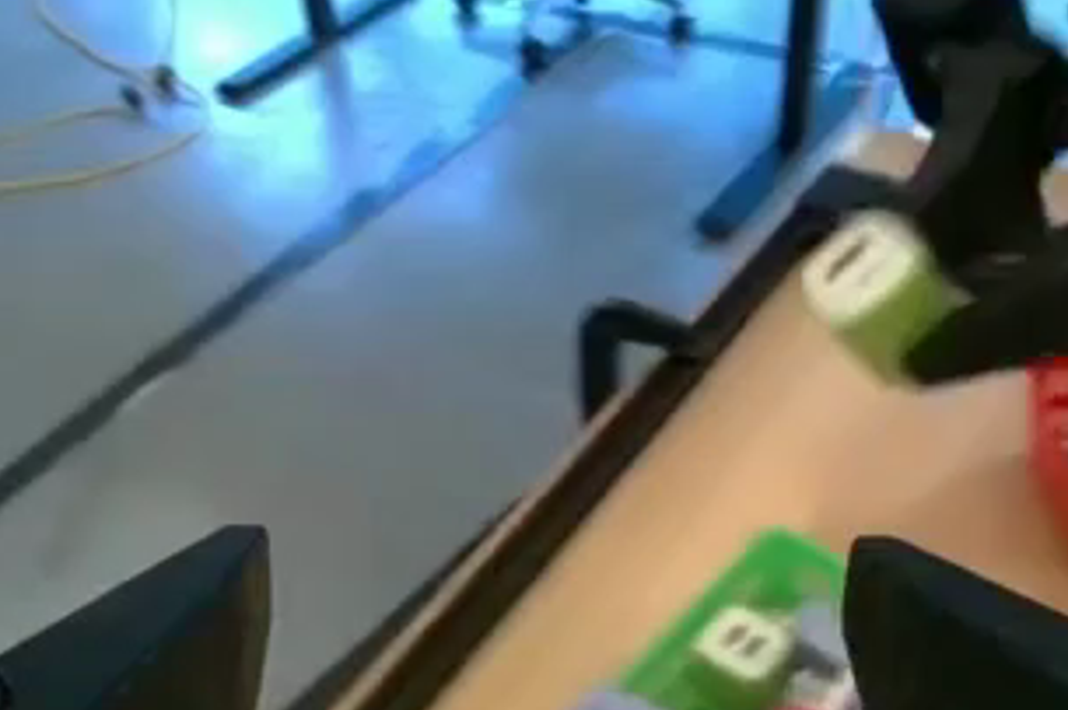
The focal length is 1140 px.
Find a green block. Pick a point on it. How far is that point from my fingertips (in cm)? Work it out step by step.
Where the fingertips would meet: at (553, 580), depth ≈ 11.0 cm
Green block: at (870, 295), depth ≈ 29.3 cm
Ahead = object depth - fingertip depth = 29.3 - 11.0 = 18.3 cm
Right of the fingertips ≈ 9.9 cm
Down from the fingertips ≈ -4.1 cm
Distance = sqrt(ahead^2 + right^2 + down^2) = sqrt(18.3^2 + 9.9^2 + (-4.1)^2) = 21.2 cm
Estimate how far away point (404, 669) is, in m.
0.526
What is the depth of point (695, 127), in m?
2.521
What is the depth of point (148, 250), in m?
2.372
